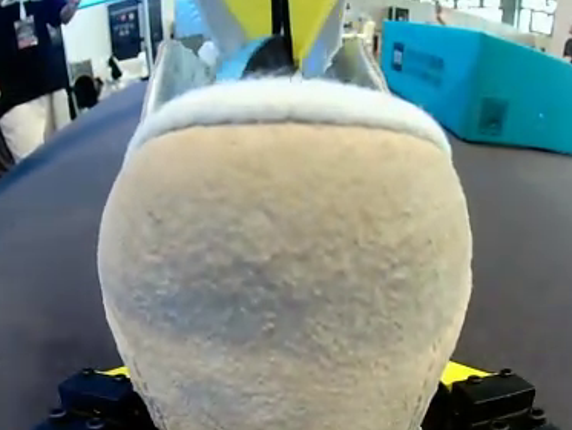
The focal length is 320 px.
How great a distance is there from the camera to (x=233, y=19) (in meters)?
0.091

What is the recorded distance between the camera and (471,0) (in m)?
4.651

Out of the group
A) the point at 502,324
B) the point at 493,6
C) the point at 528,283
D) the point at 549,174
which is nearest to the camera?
the point at 502,324

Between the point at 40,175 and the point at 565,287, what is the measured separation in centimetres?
53.2

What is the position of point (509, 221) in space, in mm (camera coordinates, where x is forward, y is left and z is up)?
(213, -178, -2)

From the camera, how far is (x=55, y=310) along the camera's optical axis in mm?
150

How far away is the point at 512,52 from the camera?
0.919ft

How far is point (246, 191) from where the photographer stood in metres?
0.045

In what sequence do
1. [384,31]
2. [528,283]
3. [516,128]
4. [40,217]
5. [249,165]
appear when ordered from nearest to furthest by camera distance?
[249,165]
[528,283]
[40,217]
[516,128]
[384,31]

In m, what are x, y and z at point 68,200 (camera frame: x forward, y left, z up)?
(0.261, 0.210, 0.018)

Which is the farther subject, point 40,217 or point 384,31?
point 384,31

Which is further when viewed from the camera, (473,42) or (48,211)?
(473,42)

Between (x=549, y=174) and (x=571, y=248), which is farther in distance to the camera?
(x=549, y=174)

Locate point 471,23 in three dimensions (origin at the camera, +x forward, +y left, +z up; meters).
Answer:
(4.853, -3.623, 3.927)

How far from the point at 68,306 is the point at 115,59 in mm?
4711

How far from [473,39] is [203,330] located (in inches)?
15.90

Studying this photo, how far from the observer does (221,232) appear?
0.046 metres

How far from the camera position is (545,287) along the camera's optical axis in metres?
0.153

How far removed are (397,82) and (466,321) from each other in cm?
51.4

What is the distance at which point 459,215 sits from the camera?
51 mm

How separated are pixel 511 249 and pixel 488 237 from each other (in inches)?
0.78

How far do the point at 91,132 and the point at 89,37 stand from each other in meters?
4.217

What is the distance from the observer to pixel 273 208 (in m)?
0.045
